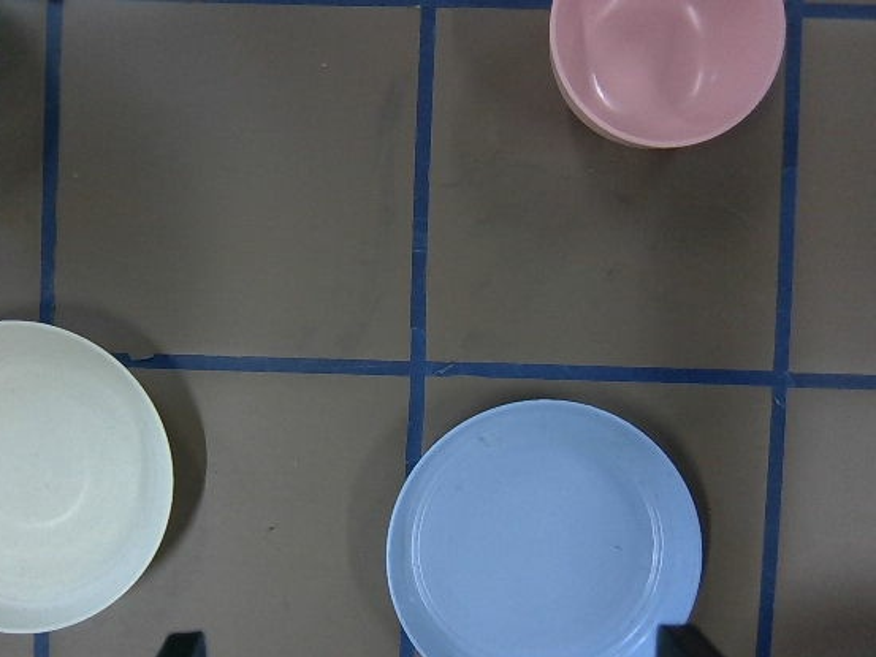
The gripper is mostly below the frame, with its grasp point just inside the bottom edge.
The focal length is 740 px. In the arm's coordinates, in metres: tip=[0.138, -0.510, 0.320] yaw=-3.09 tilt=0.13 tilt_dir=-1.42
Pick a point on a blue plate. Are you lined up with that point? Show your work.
Blue plate: pixel (545, 556)
Where the gripper would land: (399, 473)
Error right in the picture ≈ 0.096 m
Error up in the picture ≈ -0.058 m
Picture right, in the arm's axes = (cos(yaw), sin(yaw)) = (cos(-3.09), sin(-3.09)) = (-0.999, -0.052)
Picture up, in the arm's axes = (-sin(yaw), cos(yaw)) = (0.052, -0.999)
Move = error right * picture right + error up * picture up = 0.096 * (-0.999, -0.052) + (-0.058) * (0.052, -0.999) = (-0.099, 0.053) m
New position = tip + move = (0.138, -0.510) + (-0.099, 0.053) = (0.039, -0.457) m
Distance to move = sqrt((-0.099)^2 + 0.053^2) = 0.112 m
Lined up (within 0.02 m)? 0.112 >= 0.02, so no
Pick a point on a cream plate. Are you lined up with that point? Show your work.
Cream plate: pixel (16, 474)
Where the gripper would land: (399, 473)
Error right in the picture ≈ -0.255 m
Error up in the picture ≈ 0.005 m
Picture right, in the arm's axes = (cos(yaw), sin(yaw)) = (cos(-3.09), sin(-3.09)) = (-0.999, -0.052)
Picture up, in the arm's axes = (-sin(yaw), cos(yaw)) = (0.052, -0.999)
Move = error right * picture right + error up * picture up = -0.255 * (-0.999, -0.052) + 0.005 * (0.052, -0.999) = (0.255, 0.008) m
New position = tip + move = (0.138, -0.510) + (0.255, 0.008) = (0.393, -0.502) m
Distance to move = sqrt(0.255^2 + 0.008^2) = 0.255 m
Lined up (within 0.02 m)? 0.255 >= 0.02, so no
